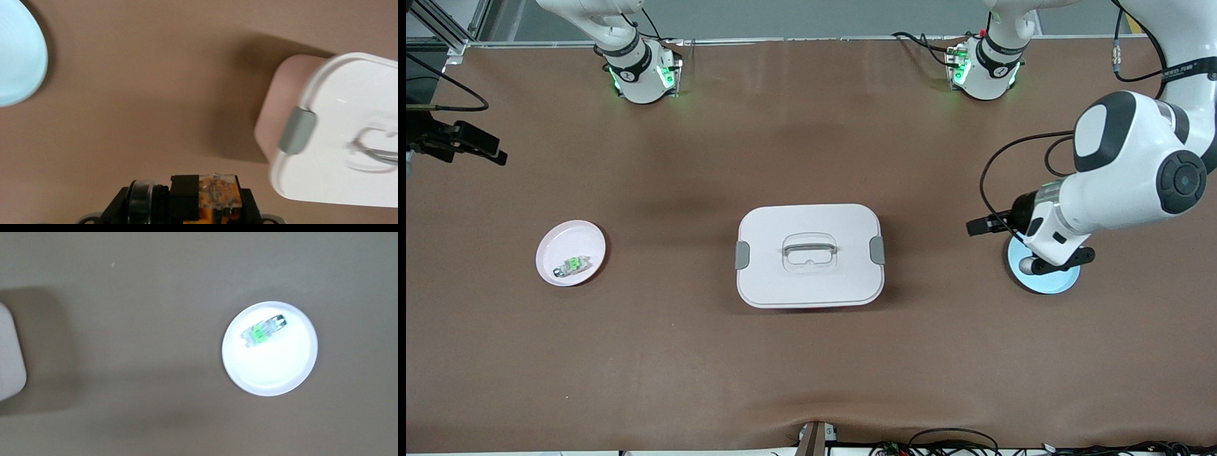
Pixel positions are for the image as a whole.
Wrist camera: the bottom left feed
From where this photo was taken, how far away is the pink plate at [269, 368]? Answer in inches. Somewhere near 23.3 inches.
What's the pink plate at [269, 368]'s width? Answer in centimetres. About 18.9 centimetres.
